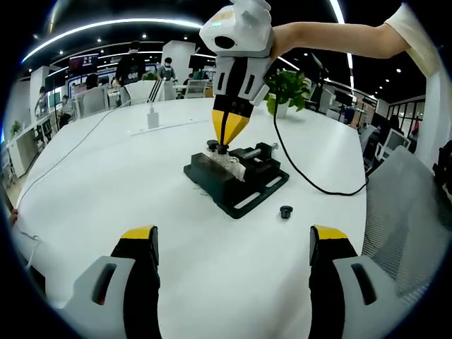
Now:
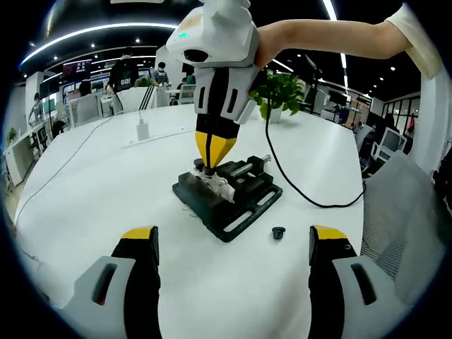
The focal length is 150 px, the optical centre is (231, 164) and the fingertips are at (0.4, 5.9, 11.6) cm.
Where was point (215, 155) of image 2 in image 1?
[229, 132]
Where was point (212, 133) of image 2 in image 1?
[229, 111]
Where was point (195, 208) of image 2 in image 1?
[206, 186]
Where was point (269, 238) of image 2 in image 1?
[277, 217]
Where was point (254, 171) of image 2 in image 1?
[262, 157]
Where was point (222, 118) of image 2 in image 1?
[239, 98]
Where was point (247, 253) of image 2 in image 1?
[256, 229]
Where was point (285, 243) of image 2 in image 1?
[293, 223]
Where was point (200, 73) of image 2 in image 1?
[221, 61]
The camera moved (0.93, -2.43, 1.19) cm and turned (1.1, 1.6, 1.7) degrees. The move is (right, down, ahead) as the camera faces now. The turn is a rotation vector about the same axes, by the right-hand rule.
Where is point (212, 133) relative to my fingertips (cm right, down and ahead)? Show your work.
In image 1: (229, 111)
Lens distortion: too large to triangulate
Estimated depth: about 17.3 cm
Right of the camera = (x - centre x) * depth / focal length = (212 - 231) * 17.3 / 150 = -2.2 cm
Down from the camera = (y - centre y) * depth / focal length = (133 - 164) * 17.3 / 150 = -3.6 cm
From the fingertips = (right, down, depth) - fingertips = (-2.2, -3.6, 17.3) - (0.4, 5.9, 11.6) = (-2.6, -9.5, 5.7) cm
Between the fingers? no
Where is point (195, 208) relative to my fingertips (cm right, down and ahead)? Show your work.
In image 1: (206, 186)
Lens distortion: too large to triangulate
Estimated depth: about 19.3 cm
Right of the camera: about -4.8 cm
Down from the camera: about 6.0 cm
From the fingertips = (right, down, depth) - fingertips = (-4.8, 6.0, 19.3) - (0.4, 5.9, 11.6) = (-5.2, 0.1, 7.7) cm
Between the fingers? no
